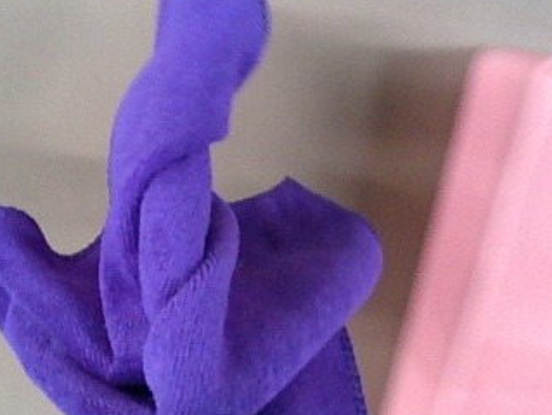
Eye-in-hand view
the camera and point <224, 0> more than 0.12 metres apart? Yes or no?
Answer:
Yes
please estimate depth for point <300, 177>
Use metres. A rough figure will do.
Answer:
0.41 metres
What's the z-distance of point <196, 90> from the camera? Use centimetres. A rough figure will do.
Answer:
16 centimetres
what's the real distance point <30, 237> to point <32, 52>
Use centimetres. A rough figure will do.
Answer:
22 centimetres
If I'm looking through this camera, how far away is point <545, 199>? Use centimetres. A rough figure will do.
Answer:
43 centimetres
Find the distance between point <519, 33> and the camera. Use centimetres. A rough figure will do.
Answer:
39 centimetres
